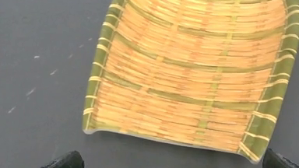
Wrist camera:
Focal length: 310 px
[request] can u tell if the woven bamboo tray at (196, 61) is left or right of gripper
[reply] right
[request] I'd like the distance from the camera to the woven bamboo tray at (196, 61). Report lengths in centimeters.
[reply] 27.3 cm
